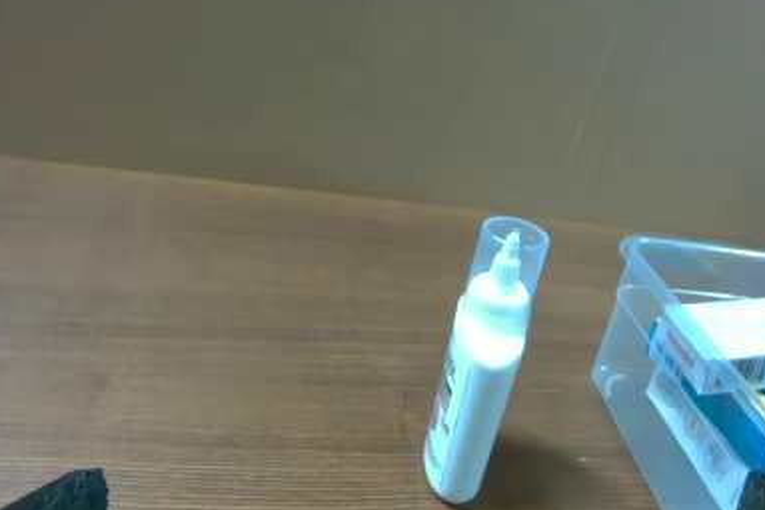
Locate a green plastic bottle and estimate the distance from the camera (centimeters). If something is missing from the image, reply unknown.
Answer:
unknown
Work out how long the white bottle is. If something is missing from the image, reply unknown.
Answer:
13.9 cm
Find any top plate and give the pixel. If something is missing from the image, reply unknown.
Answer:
unknown
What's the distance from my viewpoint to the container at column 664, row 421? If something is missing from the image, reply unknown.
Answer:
34.6 cm
